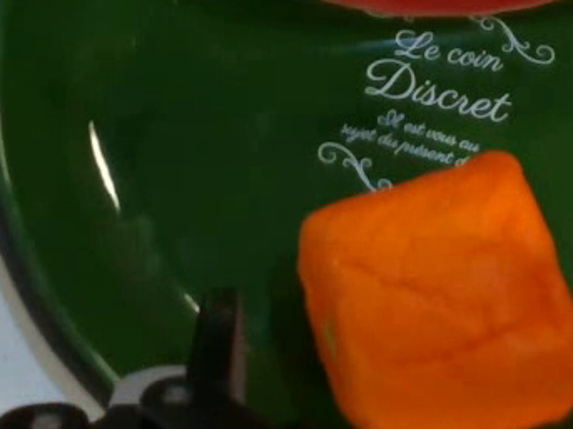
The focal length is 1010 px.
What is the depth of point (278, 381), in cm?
24.8
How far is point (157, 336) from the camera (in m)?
0.24
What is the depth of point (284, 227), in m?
0.26
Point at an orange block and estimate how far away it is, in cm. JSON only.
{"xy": [443, 301], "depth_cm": 21.5}
